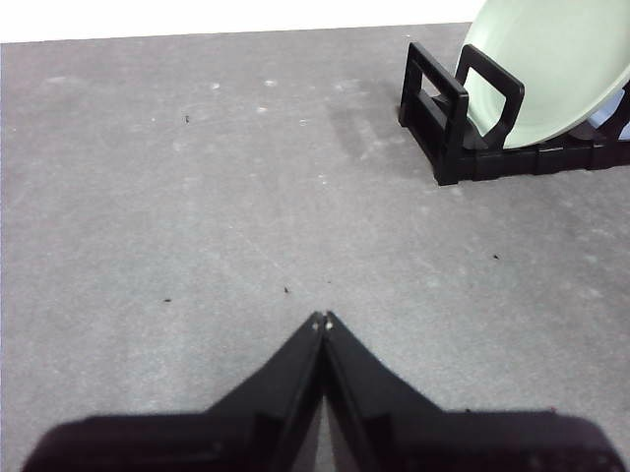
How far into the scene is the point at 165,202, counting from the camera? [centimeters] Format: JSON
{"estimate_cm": 34.2}
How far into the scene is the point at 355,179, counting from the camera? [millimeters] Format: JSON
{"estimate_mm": 373}
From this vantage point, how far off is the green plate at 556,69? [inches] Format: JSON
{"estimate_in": 14.5}
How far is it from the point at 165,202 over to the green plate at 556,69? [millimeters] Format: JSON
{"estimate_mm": 331}
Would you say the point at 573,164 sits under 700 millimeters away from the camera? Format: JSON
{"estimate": true}
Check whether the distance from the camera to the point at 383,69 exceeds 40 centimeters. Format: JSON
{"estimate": true}
